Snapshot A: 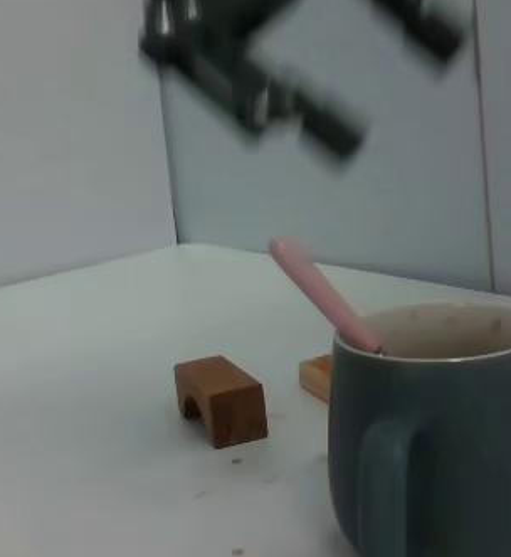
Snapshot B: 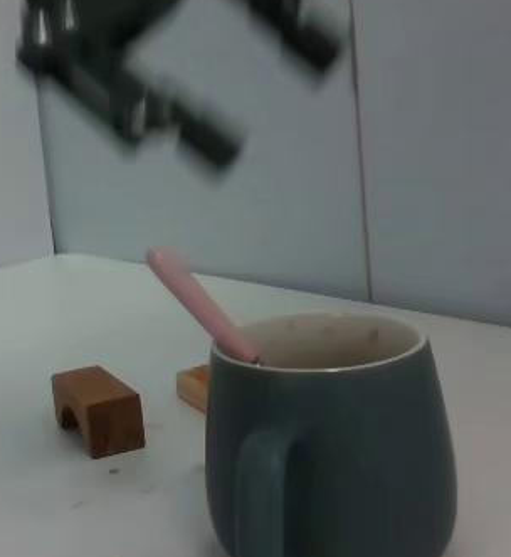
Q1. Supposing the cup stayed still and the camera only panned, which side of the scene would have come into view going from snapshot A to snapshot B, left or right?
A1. right

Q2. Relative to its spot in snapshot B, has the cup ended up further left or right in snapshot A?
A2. right

